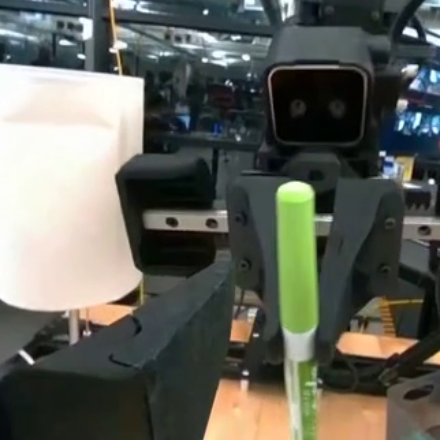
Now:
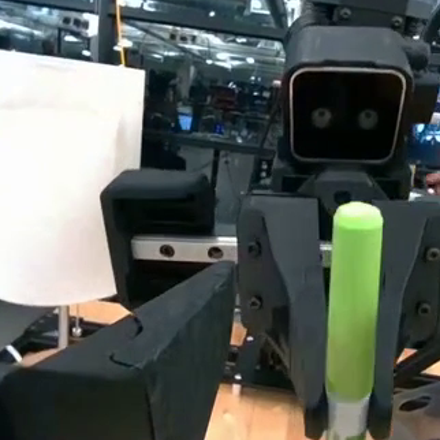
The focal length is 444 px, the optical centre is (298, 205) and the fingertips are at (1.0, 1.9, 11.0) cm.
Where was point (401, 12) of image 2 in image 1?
[378, 8]
